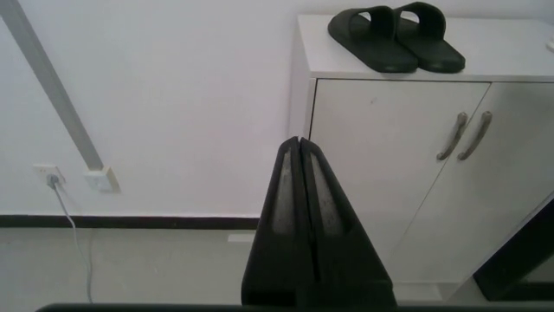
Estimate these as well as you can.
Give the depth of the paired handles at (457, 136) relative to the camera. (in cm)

Close to 40.8 cm.

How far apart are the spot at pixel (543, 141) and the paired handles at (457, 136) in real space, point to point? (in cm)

Roughly 16.7 cm.

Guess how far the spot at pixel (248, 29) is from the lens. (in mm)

Maybe 563 mm.

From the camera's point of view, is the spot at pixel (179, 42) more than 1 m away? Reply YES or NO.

NO

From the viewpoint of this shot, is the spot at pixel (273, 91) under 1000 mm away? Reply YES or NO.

YES

